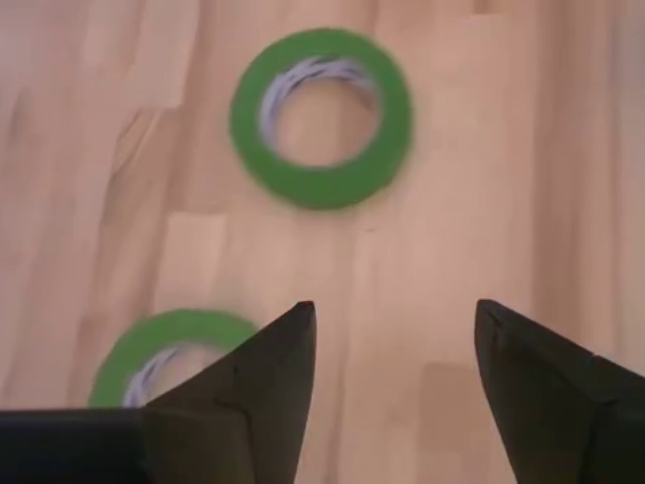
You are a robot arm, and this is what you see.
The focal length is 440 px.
- What's the forward offset of the green tape roll near (x=321, y=187) from the fingertips along the tool axis? Tell me briefly.
- 17.8 cm from the fingertips.
- For the next grasp on the green tape roll near (x=321, y=187), shift left or shift right? Tell me briefly.
- Easy: left.
